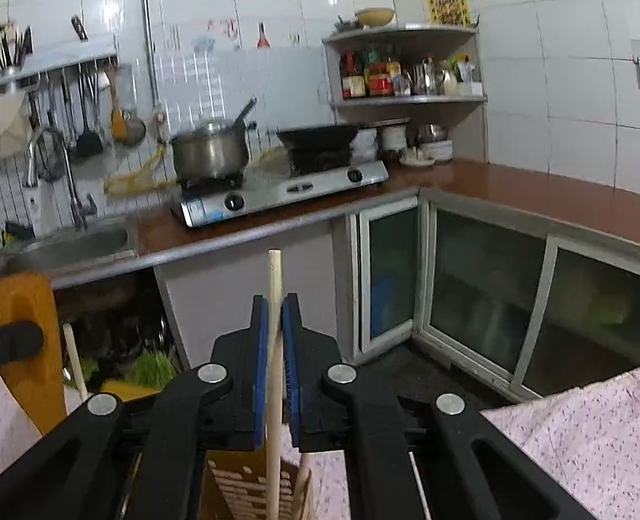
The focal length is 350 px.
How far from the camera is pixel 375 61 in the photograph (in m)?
1.40

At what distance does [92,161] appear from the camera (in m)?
1.04

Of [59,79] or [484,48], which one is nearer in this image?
[59,79]

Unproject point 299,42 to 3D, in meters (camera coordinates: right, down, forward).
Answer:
(-0.067, -0.972, 1.364)

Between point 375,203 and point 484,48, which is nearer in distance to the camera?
point 375,203

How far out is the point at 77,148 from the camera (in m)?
0.92

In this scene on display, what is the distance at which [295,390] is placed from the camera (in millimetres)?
81

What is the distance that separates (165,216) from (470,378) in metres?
1.31

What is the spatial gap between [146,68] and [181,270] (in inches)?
32.72

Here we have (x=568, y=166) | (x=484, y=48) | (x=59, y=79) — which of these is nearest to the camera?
(x=59, y=79)

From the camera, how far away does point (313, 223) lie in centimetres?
109.0

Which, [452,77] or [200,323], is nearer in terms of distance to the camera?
[200,323]

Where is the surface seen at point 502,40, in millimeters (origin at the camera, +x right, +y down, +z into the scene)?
(837, -899, 1149)

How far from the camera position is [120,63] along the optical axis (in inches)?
39.68

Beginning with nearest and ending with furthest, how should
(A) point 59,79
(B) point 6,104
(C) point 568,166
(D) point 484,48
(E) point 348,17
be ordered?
(B) point 6,104, (A) point 59,79, (C) point 568,166, (D) point 484,48, (E) point 348,17

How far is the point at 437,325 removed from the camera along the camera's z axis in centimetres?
135.4

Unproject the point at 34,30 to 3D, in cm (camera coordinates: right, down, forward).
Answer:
(-104.8, -84.3, 77.1)

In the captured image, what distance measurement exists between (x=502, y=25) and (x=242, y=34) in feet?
3.75

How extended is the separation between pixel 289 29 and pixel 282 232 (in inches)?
38.57

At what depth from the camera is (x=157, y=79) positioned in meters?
1.10

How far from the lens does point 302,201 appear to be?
1084mm

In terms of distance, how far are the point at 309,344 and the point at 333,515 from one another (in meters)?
0.24

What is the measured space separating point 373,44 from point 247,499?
5.561ft
